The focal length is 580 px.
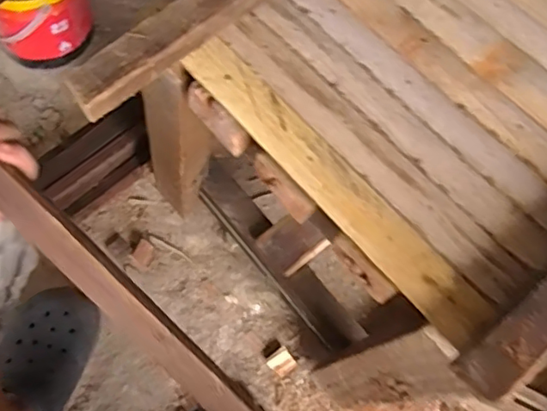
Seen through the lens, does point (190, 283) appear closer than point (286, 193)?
No

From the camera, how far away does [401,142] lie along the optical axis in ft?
1.448

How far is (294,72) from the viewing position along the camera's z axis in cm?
44.4

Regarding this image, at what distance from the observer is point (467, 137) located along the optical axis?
449 millimetres

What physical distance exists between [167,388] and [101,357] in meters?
0.098

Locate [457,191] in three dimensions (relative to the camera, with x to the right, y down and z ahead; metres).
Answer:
(0.124, -0.010, 0.431)

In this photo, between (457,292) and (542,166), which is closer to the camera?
(457,292)

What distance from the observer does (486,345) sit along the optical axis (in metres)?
0.365

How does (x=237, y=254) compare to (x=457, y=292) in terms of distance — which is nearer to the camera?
(x=457, y=292)

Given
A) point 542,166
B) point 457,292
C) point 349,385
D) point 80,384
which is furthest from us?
point 80,384

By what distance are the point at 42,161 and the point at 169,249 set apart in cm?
21.3

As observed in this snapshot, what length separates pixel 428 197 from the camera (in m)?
0.426

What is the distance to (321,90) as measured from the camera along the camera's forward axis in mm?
443

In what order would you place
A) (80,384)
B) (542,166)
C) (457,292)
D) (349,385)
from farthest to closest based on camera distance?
(80,384), (349,385), (542,166), (457,292)

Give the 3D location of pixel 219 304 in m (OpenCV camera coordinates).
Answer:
(-0.077, 0.136, 0.803)

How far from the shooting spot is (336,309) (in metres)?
0.685

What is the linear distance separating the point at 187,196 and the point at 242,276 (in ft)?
0.481

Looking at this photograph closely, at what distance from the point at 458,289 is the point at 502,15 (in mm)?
226

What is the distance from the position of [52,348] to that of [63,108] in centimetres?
36.4

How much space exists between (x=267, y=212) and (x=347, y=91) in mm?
401

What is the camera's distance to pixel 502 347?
365mm

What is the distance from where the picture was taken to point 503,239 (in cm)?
42.3

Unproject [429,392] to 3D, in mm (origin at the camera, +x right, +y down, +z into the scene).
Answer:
(118, 146, 481)
